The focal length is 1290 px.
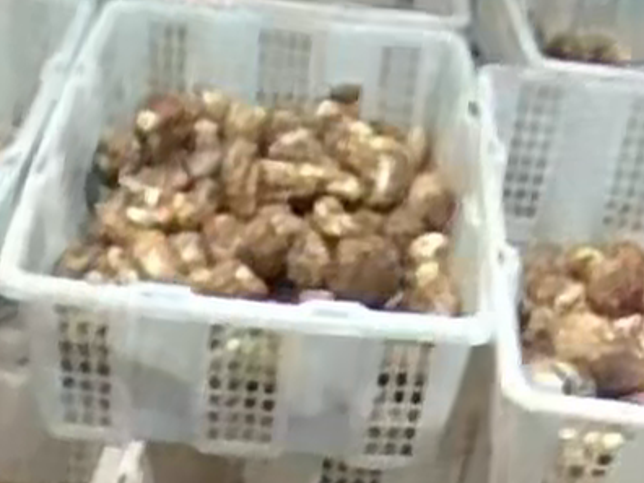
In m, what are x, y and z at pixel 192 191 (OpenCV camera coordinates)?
(-0.104, -0.040, 1.041)

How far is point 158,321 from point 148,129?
0.215 metres

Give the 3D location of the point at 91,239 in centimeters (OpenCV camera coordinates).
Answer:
(-18.8, -0.1, 106.0)

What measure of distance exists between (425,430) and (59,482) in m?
0.338

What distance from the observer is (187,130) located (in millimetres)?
1147

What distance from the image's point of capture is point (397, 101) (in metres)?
1.332

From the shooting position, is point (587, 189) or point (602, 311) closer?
point (602, 311)

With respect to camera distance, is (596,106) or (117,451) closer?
(117,451)

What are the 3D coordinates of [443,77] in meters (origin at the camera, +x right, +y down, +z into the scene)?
(0.128, -0.173, 1.371)

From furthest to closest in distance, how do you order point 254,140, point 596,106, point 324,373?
point 596,106, point 254,140, point 324,373

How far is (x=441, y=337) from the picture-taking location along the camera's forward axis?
893 mm

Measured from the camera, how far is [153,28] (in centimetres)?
129.4

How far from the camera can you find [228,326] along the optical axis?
0.882 meters

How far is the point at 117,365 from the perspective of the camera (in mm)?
930

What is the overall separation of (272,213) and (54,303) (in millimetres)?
219

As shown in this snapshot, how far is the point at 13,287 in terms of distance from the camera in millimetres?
868

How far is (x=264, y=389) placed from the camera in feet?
3.064

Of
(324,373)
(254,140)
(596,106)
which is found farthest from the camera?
(596,106)

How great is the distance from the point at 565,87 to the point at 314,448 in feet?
1.470

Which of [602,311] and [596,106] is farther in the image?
[596,106]

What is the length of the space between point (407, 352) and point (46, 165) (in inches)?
12.36

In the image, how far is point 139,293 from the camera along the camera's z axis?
87.3 centimetres
